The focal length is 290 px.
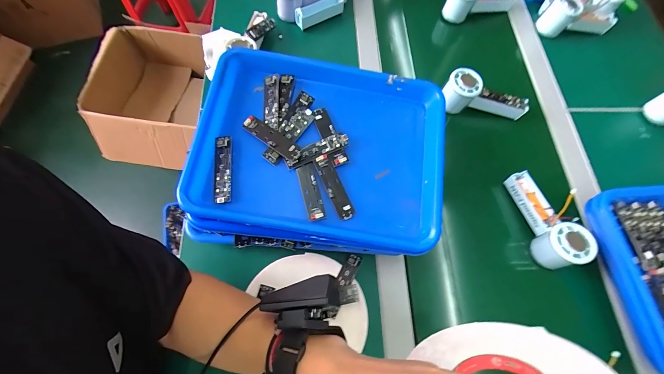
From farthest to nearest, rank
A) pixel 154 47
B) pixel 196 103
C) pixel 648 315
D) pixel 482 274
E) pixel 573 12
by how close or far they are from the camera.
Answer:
pixel 196 103 → pixel 154 47 → pixel 482 274 → pixel 573 12 → pixel 648 315

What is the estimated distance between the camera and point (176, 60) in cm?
106.1

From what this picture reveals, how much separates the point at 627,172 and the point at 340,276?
0.576 metres

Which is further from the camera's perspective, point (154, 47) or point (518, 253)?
point (154, 47)

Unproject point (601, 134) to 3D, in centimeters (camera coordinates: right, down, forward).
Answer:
(54.4, -10.6, 59.0)

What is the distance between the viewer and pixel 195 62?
3.453 feet

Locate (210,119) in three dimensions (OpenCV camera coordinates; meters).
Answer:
(-0.164, -0.091, 0.393)

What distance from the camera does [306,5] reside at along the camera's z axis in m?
0.591

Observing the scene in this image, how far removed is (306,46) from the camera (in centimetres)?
63.7

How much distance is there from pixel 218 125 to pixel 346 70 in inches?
7.72

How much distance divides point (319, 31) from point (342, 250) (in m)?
0.457

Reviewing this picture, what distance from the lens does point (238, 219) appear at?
35.7 cm

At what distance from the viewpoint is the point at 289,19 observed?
60.8 centimetres

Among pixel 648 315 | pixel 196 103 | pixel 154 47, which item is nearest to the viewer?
pixel 648 315

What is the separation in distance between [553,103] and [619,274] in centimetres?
32.3

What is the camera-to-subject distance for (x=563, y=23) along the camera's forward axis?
1.955 ft

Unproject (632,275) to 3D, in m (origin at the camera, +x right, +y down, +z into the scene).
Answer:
(0.419, 0.124, 0.407)

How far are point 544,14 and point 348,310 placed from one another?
721 mm

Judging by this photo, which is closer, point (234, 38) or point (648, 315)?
point (648, 315)

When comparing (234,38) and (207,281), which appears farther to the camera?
(234,38)

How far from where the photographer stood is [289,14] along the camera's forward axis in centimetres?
59.0

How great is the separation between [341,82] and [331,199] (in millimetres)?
183

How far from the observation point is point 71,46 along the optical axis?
1.327 metres
